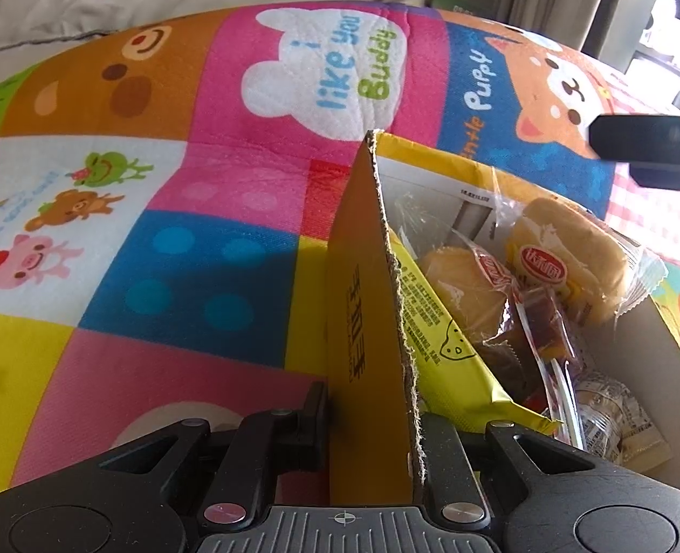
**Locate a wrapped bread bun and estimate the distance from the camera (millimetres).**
(568, 261), 161 mm

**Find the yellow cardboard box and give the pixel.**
(369, 320)

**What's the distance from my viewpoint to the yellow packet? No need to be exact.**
Approximately 123 mm.

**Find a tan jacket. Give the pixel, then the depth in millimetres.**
I can't spot any tan jacket.

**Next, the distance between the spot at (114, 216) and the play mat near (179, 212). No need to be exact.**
approx 44 mm

